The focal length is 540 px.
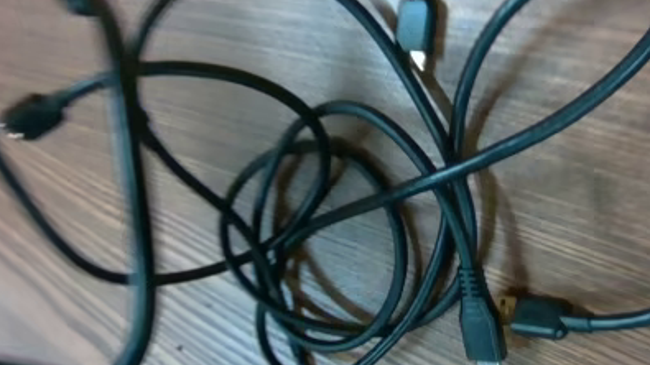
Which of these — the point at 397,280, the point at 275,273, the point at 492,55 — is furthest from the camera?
the point at 275,273

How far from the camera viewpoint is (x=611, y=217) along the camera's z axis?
17.6 centimetres

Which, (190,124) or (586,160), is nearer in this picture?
(586,160)

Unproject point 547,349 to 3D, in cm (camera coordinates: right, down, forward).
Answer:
(8.5, 6.4, 19.3)

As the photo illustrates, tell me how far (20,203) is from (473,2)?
0.376 meters

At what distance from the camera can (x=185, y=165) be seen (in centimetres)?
30.7

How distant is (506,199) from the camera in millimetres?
198

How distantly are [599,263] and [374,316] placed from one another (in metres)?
0.102

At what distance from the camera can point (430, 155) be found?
216 millimetres

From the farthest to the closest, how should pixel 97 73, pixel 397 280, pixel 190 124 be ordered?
pixel 97 73
pixel 190 124
pixel 397 280

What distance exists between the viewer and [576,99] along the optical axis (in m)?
0.167

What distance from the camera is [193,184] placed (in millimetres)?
281

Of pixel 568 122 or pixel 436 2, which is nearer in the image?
pixel 568 122

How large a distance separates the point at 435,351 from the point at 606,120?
4.57 inches

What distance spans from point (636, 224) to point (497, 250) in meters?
0.051

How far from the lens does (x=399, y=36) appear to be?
21.3 cm

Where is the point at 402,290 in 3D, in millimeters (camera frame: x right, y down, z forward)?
(33, 46, 221)

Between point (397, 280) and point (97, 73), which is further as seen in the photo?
point (97, 73)

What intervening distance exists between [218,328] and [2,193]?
24.8 centimetres

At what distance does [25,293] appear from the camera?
0.444 metres

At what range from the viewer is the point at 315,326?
250mm

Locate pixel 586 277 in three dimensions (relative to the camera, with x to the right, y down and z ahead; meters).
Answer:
(0.094, 0.034, 0.182)

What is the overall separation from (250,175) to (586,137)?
0.523ft
